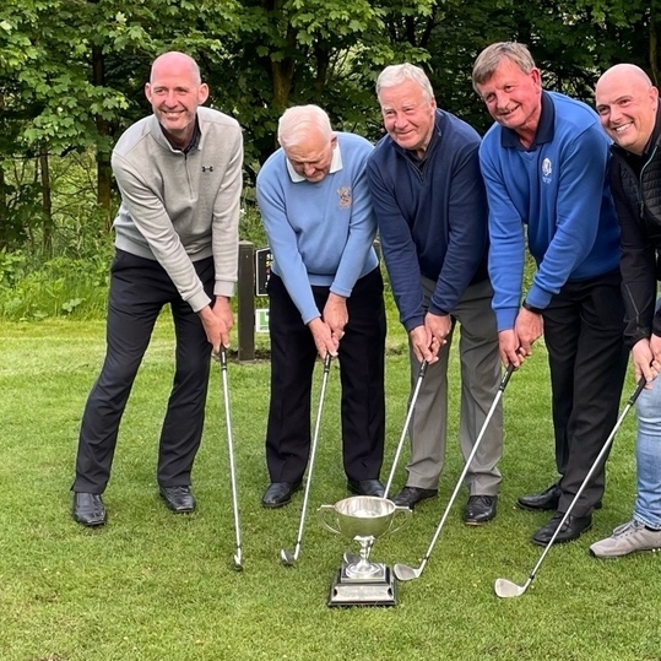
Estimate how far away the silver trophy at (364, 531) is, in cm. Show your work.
Edge pixels: (362, 495), (362, 606)
Actual span ≈ 32.3 cm
Span in the image = 606 − 495 = 111 px
Focal length ≈ 1040 px
Depth = focal length × actual span / span in the image = 1040 × 32.3 / 111 = 302.6 cm
